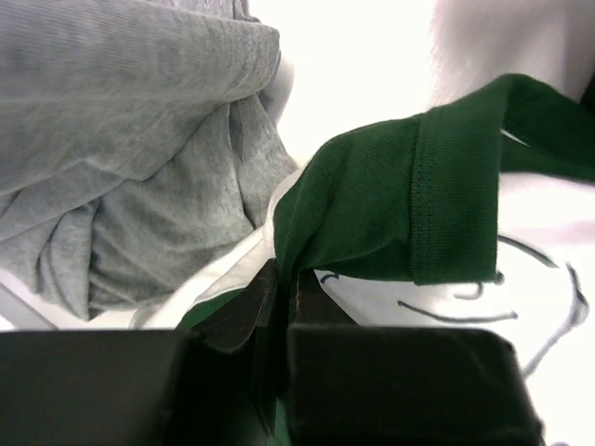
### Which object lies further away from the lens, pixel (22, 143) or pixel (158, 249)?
pixel (158, 249)

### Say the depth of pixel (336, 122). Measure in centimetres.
18.7

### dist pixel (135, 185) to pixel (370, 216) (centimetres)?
12.4

